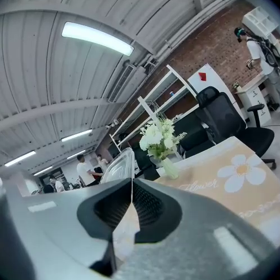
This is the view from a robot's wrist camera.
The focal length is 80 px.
Question: Can you tell how far pixel (98, 83) is from the camera (feet)? A rough figure will do. Answer in JSON.
Answer: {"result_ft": 6}

Question: Guess how far pixel (84, 77) is from the lens. (in feet) A rough figure will do. Answer in JSON.
Answer: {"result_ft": 5}

Question: Is pixel (185, 131) nearer to the camera than pixel (76, 94), or the other way round? Answer in JSON.
Answer: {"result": "pixel (185, 131)"}

Question: Give me the range from the camera to pixel (72, 113). (in feet) A rough figure will do. Answer in JSON.
Answer: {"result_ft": 7}

